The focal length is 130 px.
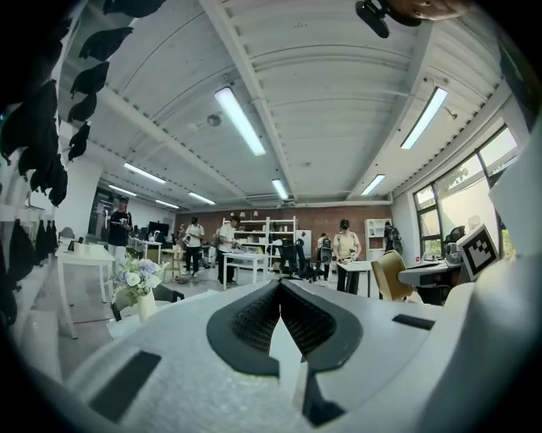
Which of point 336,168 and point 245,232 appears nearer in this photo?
point 336,168

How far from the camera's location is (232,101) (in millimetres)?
1078

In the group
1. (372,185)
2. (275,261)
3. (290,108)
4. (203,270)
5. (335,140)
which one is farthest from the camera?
(275,261)

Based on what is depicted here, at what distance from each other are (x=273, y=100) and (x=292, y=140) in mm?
850

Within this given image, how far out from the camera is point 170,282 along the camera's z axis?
7.157 ft

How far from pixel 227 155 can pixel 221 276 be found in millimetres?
2723

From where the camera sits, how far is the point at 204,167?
2776 mm

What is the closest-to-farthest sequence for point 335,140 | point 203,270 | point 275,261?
1. point 335,140
2. point 203,270
3. point 275,261

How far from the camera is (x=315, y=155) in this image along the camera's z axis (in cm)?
247.4

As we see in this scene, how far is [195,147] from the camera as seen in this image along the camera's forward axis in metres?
2.207

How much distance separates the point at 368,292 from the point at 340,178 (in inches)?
114.44

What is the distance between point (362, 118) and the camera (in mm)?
1441

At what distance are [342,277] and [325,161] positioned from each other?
2433 mm

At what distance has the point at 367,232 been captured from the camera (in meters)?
4.079

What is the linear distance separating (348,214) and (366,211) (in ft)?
2.468

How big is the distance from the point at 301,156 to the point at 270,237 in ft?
9.281

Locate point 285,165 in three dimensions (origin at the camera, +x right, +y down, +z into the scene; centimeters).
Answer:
(23.5, -111.4, 264.0)

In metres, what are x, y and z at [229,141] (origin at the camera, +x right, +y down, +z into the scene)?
(-0.850, -1.425, 2.142)

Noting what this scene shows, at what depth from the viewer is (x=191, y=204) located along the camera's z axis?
5.099 m

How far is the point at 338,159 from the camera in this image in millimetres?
2530

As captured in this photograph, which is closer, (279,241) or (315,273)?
(315,273)

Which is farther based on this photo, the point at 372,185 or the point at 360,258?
the point at 360,258

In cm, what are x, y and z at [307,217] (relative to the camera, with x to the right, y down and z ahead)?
(122.8, 3.9, 467.6)
